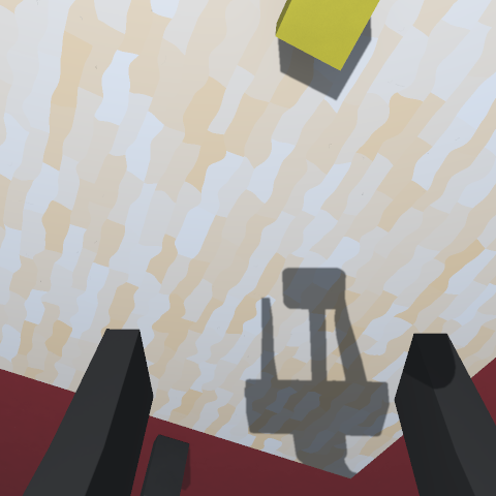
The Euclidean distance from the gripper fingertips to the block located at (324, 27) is 257 mm.
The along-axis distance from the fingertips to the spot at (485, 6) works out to 298 mm.
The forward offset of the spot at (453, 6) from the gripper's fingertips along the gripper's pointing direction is 299 mm.
